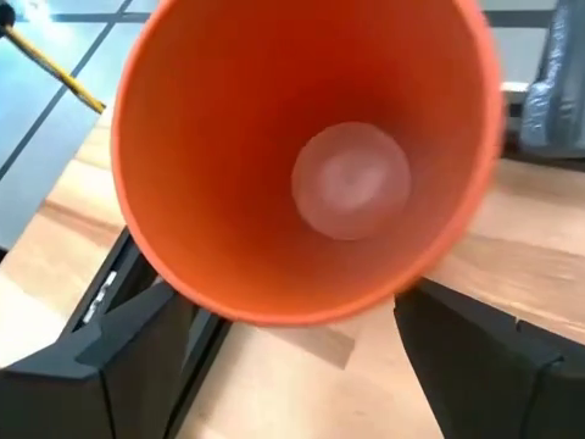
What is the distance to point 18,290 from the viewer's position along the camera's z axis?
24.0 centimetres

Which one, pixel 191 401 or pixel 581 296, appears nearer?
pixel 581 296

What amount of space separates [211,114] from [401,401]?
12.1 cm

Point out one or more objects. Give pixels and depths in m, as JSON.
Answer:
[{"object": "orange cup", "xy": [313, 145], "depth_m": 0.130}]

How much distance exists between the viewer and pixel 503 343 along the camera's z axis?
69 mm

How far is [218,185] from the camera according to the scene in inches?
4.01

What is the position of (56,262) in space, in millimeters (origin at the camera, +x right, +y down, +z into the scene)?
(-151, 28, 240)

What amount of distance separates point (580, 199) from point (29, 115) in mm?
2441

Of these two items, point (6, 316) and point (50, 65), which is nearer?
point (6, 316)

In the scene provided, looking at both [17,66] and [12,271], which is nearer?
[12,271]

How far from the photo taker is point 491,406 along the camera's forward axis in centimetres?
7.1

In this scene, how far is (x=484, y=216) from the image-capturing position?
167 mm

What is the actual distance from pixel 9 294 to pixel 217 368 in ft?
0.551

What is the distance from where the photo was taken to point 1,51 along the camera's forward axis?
2486mm

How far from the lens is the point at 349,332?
16.3 centimetres

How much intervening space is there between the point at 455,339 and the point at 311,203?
0.204ft

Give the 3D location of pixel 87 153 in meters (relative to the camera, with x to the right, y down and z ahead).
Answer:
(-0.151, -0.049, 0.279)

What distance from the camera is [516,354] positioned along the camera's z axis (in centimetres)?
6.6
